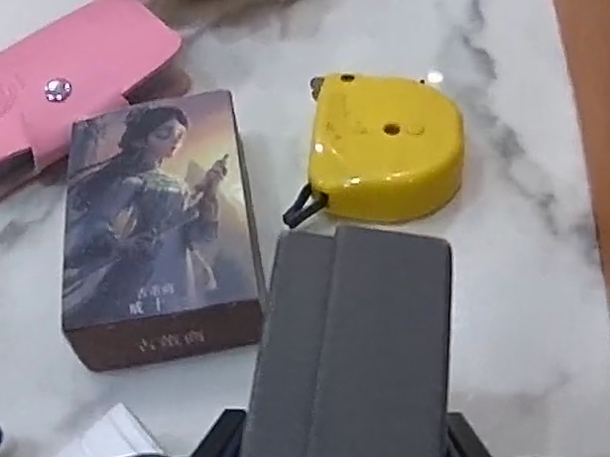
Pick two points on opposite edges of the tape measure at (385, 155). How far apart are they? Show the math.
Physical span ≈ 4.8 cm
Opposite edges: (311, 149), (463, 163)
Span in the image = √((463 - 311)² + (163 - 149)²) = 153 px
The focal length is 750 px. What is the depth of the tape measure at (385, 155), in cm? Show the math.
Distance from the camera = focal length × physical span / span in the image = 750 × 4.8 / 153 = 23.5 cm
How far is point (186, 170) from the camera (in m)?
0.225
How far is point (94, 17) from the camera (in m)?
0.281
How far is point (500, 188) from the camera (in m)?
0.247
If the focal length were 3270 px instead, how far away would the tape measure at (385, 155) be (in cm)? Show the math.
Distance from the camera = focal length × physical span / span in the image = 3270 × 4.8 / 153 = 102.6 cm
